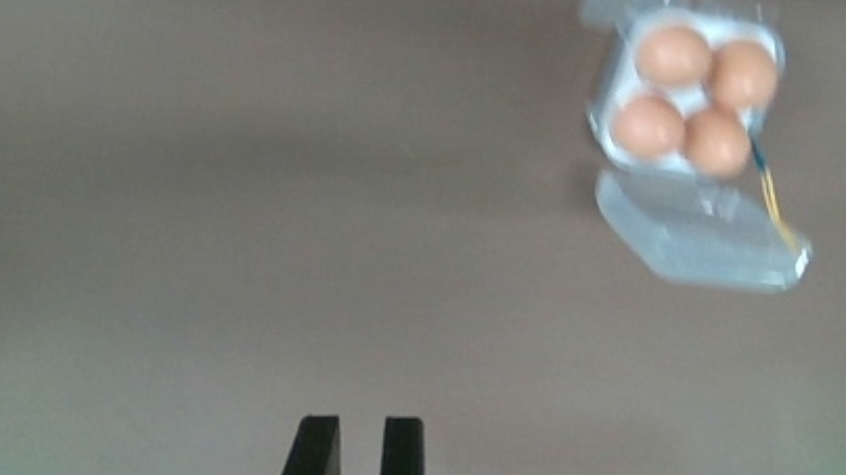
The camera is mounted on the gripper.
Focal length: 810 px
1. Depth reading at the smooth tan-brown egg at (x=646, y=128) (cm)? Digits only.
48.2
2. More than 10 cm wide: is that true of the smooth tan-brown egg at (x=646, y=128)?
No
